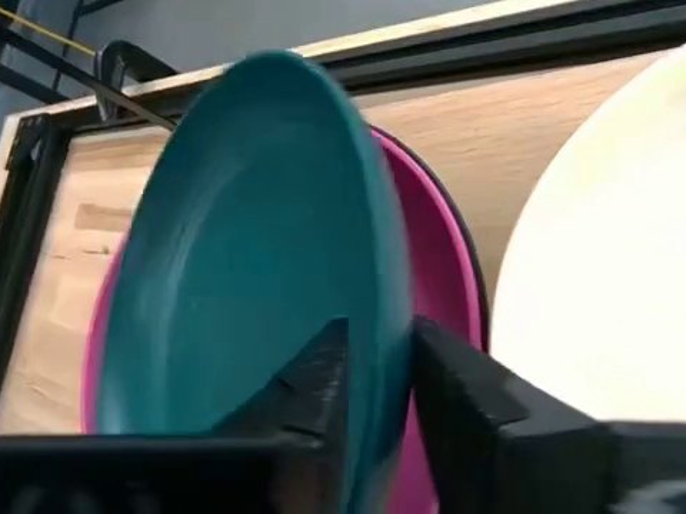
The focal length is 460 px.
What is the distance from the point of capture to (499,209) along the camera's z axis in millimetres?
192

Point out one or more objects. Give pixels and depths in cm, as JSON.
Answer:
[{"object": "magenta plate", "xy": [440, 271], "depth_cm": 16.3}, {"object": "white plate", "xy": [640, 243], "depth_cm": 14.1}]

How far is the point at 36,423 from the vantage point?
396mm

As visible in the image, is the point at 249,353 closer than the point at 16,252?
Yes

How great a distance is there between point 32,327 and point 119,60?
0.265 meters

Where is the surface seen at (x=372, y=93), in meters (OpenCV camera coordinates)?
(0.016, -0.090, 0.255)

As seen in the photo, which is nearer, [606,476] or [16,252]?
[606,476]

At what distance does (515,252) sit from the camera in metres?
0.135

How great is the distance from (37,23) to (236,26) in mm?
1697

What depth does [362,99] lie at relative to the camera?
10.14 inches

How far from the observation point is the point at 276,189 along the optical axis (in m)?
0.181

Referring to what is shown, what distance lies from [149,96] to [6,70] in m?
2.430

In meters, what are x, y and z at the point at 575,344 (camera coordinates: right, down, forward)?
(0.069, 0.026, 0.138)

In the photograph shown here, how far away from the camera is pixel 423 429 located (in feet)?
0.298

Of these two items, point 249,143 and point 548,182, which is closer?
point 548,182

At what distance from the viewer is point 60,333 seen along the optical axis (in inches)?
16.04

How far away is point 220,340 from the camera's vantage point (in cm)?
19.5

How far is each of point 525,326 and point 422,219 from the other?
0.175 feet
